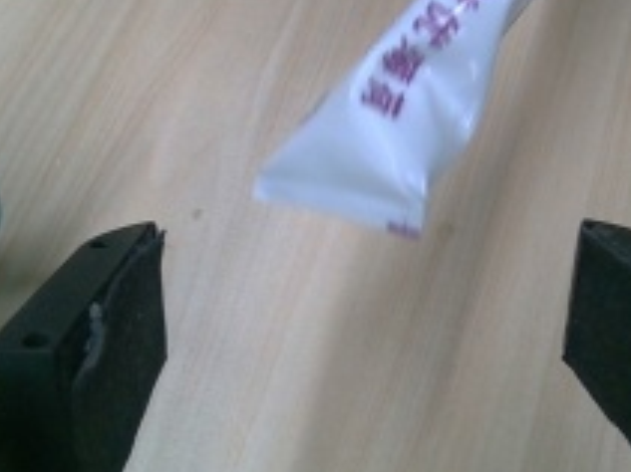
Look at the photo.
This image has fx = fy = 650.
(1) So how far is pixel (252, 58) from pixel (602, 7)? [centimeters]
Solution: 13.5
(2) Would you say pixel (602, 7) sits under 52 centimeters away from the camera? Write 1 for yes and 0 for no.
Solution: 1
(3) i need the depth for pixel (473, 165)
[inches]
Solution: 9.0
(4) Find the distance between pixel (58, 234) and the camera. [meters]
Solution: 0.224
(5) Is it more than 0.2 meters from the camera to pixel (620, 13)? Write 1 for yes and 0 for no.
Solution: 1
